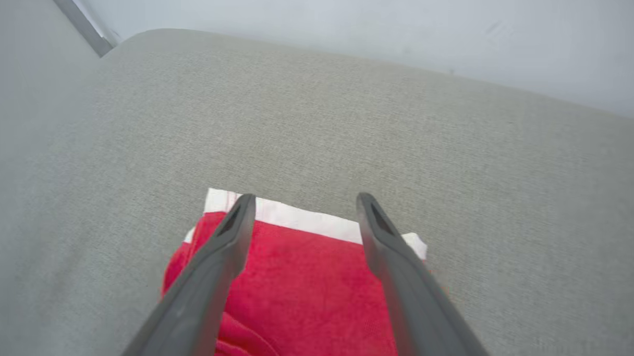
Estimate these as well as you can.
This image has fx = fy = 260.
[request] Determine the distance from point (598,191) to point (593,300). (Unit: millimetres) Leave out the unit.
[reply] 101
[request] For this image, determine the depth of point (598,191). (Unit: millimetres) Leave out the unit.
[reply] 218
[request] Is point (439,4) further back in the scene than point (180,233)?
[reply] yes
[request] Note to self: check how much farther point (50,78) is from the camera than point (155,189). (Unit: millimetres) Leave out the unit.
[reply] 346
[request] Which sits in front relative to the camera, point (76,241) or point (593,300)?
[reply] point (593,300)
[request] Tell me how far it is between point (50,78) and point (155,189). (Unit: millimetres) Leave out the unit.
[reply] 672
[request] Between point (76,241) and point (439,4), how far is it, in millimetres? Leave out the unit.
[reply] 549
